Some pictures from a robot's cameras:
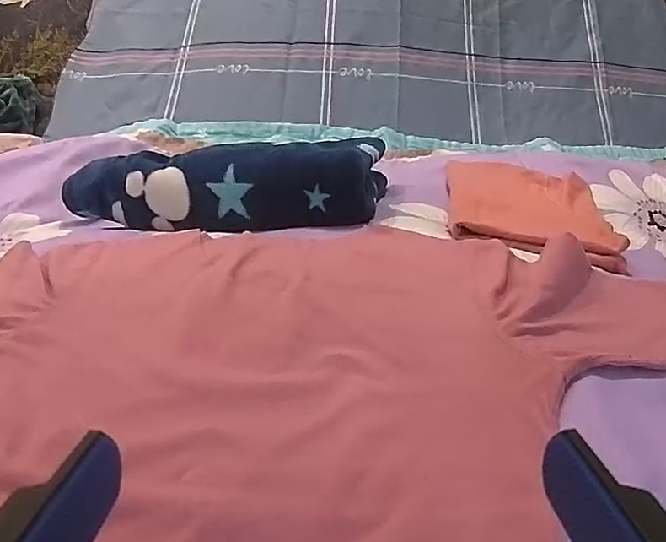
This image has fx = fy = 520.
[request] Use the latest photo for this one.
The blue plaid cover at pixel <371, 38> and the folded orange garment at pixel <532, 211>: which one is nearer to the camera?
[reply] folded orange garment
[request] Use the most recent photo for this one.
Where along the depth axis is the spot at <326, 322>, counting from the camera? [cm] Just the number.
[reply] 38.1
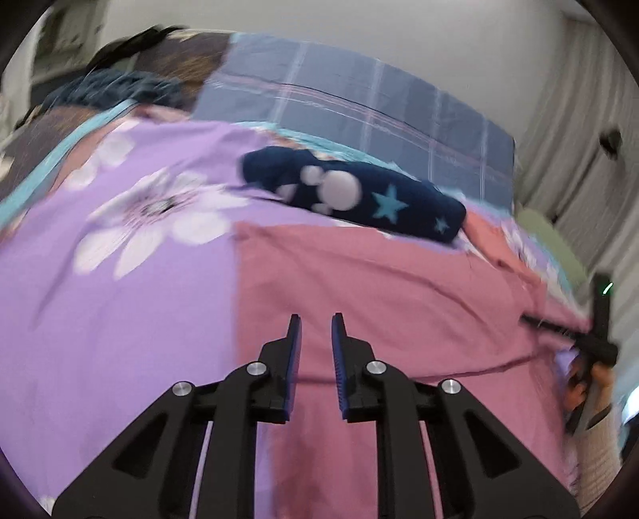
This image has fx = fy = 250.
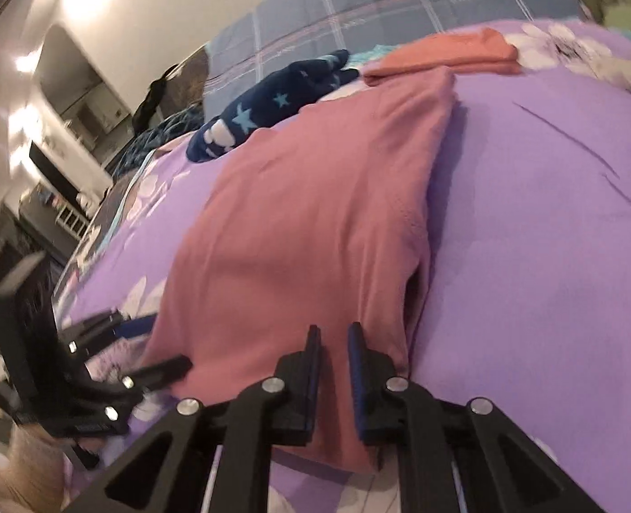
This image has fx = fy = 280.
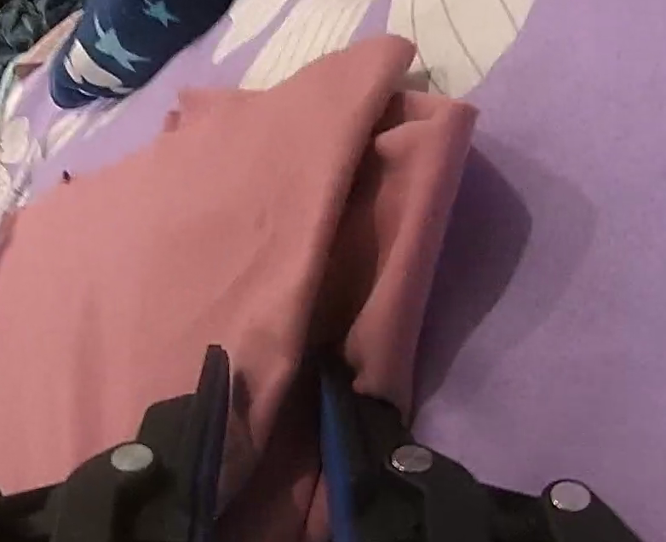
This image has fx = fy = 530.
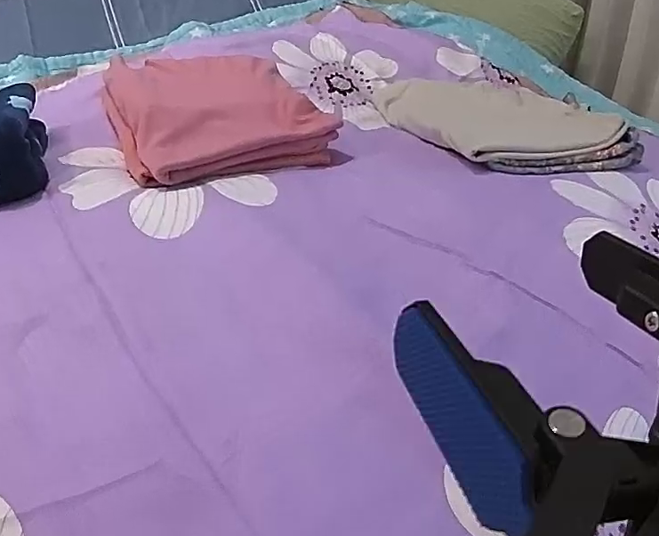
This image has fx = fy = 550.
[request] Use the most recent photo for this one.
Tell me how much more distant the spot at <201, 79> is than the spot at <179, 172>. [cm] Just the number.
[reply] 16.7
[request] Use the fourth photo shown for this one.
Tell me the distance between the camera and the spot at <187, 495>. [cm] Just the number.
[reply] 7.2
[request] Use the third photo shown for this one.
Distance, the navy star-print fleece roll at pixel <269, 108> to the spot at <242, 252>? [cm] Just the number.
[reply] 31.9
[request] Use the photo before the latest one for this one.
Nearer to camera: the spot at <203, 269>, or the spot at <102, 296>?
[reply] spot at <203, 269>
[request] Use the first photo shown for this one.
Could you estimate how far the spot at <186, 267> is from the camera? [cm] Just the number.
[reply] 44.5
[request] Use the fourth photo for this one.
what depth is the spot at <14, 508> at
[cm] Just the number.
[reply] 6.4
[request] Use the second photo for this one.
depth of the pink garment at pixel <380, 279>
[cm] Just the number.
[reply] 25.1
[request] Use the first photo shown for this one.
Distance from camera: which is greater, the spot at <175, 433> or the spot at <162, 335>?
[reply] spot at <162, 335>
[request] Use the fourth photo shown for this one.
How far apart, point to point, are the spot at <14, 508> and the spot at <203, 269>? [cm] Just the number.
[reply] 9.9
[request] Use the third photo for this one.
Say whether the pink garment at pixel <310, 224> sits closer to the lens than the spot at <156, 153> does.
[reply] yes
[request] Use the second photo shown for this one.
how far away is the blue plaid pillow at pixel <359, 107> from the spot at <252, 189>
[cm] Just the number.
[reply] 63.2
